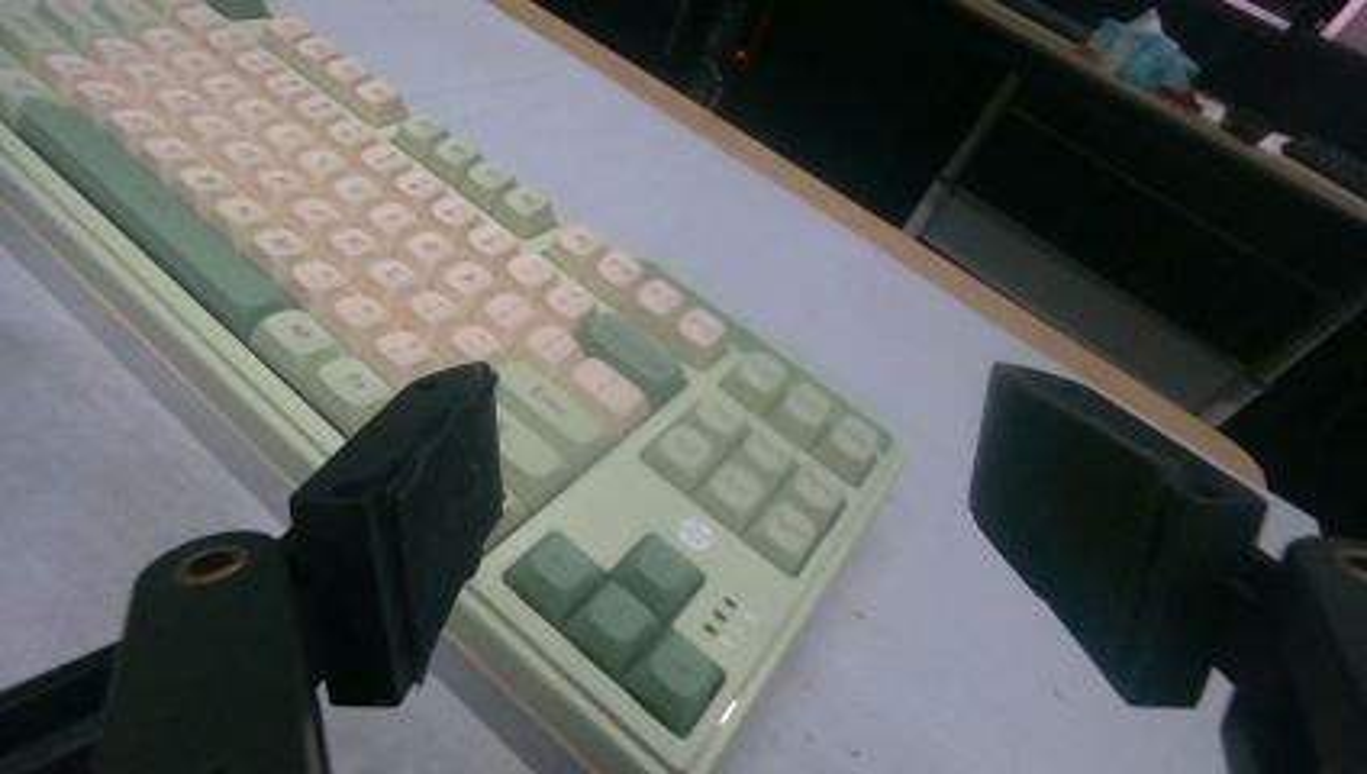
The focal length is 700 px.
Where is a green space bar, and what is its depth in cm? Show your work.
Pixel: (198, 256)
Edge pixels: (131, 237), (170, 194)
Span in the image = √((170 - 131)² + (237 - 194)²) = 58 px
Actual span ≈ 1.7 cm
Distance = focal length × actual span / span in the image = 700 × 1.7 / 58 = 20.5 cm
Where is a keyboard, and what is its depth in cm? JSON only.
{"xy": [282, 217], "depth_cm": 22.8}
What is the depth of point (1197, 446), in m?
0.418
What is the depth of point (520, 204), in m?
0.261
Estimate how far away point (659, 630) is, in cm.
17.2
